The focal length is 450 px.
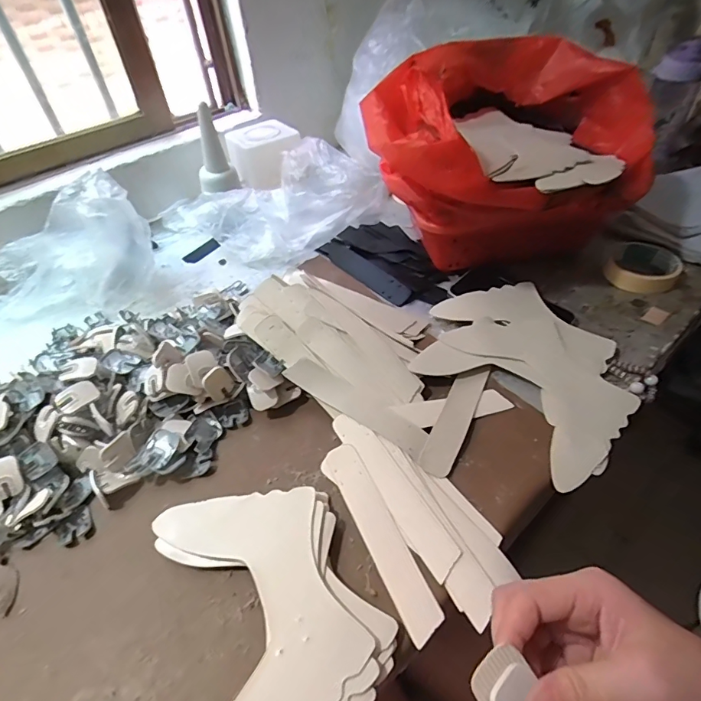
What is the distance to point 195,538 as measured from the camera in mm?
403

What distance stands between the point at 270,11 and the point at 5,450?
0.94 metres

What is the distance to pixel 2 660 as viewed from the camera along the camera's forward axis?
1.195 feet

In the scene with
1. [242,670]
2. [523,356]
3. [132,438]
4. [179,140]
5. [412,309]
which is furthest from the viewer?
[179,140]

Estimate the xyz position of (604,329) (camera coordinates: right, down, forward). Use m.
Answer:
(0.321, -0.027, 0.566)

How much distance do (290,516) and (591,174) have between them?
1.620ft

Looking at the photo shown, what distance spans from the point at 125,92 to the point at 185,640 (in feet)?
3.03

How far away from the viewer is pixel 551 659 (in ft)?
0.87

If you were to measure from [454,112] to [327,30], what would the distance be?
41.3cm

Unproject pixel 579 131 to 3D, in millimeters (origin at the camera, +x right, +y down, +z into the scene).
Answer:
(361, -345, 703)

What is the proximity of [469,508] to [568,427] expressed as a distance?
147mm

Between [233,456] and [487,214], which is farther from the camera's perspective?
[487,214]

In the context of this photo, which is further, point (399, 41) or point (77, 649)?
point (399, 41)

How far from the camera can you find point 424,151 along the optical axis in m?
0.45

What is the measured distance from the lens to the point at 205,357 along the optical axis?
48.6cm

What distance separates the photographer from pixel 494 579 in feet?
1.22

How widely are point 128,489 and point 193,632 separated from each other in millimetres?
162

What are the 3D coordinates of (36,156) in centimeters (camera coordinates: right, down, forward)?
(-53.7, -33.1, 76.4)

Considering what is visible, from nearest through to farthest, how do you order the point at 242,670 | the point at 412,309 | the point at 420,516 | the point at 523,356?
the point at 242,670 < the point at 420,516 < the point at 523,356 < the point at 412,309

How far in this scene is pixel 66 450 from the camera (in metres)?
0.46

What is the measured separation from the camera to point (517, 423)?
19.19 inches

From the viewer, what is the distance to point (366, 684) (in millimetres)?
323

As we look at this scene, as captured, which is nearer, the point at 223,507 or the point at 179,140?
the point at 223,507
